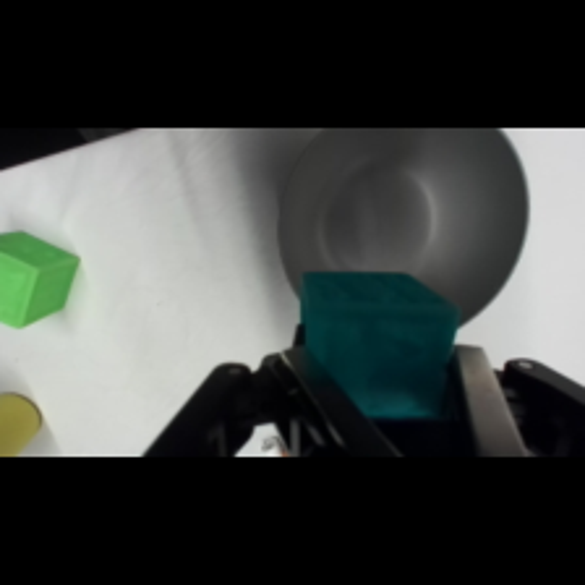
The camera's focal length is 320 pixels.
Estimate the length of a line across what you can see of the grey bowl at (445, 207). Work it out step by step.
Actual size: about 17.4 cm
Opposite edges: (280, 225), (526, 225)
Size in pixels = 526 - 280 = 246 px
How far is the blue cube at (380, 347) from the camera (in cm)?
10.9
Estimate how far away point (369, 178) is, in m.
0.270
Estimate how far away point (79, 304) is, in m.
0.304
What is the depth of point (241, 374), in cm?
10.6
